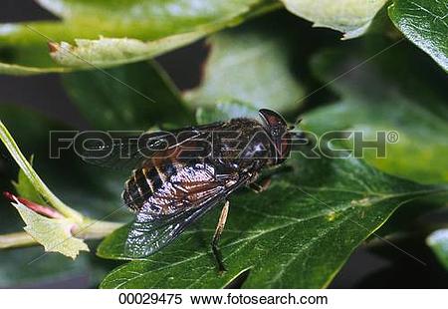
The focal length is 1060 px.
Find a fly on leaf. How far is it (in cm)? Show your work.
Location: (191, 173)
Edge pixels: (125, 203), (291, 128)
Span in pixels = sqrt((291 - 125)^2 + (203 - 128)^2) = 182 px
Physical span: about 2.0 cm
Depth = focal length * physical span / span in pixels = 1060 * 2.0 / 182 = 11.6 cm
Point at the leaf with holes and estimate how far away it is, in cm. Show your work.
Location: (274, 230)
Edge pixels: (104, 287), (444, 188)
Span in pixels = sqrt((444 - 104)^2 + (287 - 188)^2) = 354 px
Physical span: about 3.7 cm
Depth = focal length * physical span / span in pixels = 1060 * 3.7 / 354 = 11.1 cm
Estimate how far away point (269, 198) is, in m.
0.117
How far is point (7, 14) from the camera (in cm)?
14.4
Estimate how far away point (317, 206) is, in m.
0.113
